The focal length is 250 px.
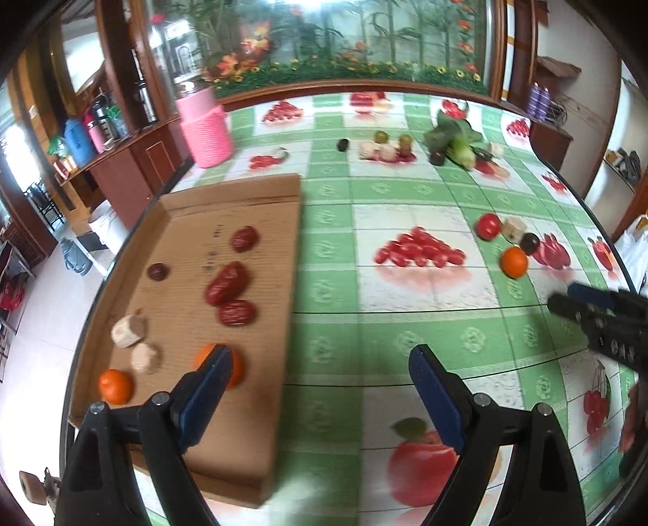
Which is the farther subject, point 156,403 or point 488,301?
point 488,301

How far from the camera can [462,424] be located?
60 millimetres

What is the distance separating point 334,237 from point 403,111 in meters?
0.391

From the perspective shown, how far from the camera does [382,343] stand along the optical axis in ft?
0.589

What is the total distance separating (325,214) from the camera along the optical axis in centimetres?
26.9

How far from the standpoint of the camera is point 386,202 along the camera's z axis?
0.275 meters

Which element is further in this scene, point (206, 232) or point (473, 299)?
point (206, 232)

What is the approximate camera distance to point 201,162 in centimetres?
37.3

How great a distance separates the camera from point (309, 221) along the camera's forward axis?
26.5 cm

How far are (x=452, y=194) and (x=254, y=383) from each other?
1.020 feet

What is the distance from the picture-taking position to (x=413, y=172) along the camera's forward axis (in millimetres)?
315

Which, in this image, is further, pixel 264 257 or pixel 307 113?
pixel 307 113

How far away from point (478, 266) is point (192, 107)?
45.2 cm

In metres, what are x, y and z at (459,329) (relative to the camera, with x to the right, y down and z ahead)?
(0.113, 0.041, 0.178)

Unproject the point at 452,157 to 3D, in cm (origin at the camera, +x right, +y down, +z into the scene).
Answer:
(21.3, -19.6, 32.4)

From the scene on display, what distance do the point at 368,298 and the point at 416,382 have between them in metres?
0.109

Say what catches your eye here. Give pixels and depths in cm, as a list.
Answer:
- pink container (207,130): 32.5 cm
- shallow cardboard tray (259,194): 27.5 cm

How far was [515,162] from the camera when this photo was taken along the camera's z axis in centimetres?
34.7
